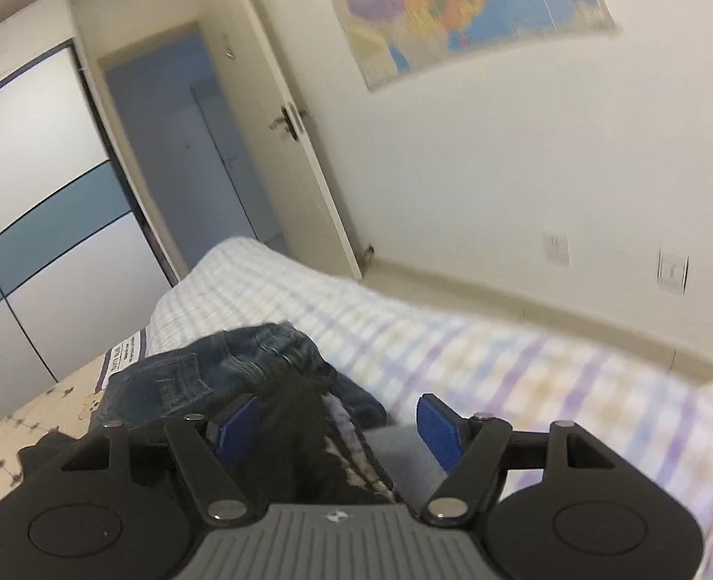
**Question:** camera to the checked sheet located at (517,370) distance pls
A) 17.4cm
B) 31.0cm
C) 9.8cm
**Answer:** B)

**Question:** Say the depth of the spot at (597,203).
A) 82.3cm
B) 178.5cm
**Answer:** A)

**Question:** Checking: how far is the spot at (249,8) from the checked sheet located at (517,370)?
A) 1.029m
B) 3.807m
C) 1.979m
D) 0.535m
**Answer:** C)

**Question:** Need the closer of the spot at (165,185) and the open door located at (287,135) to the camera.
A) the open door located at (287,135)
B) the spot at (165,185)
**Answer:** A)

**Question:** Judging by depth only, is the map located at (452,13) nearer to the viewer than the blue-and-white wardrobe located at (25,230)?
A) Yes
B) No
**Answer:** A)

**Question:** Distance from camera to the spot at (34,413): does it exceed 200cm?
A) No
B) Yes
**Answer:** A)

